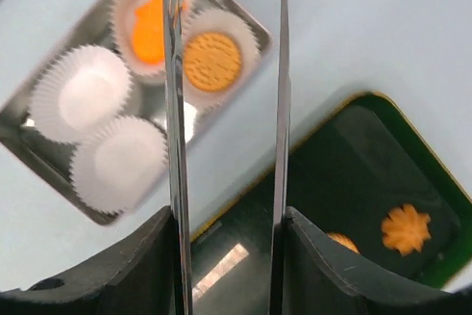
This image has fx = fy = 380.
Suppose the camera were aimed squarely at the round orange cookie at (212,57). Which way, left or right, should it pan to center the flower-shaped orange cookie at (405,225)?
Right
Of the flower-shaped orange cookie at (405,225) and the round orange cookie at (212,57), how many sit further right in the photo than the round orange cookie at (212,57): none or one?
One
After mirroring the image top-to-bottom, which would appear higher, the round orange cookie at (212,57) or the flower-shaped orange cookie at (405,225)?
The flower-shaped orange cookie
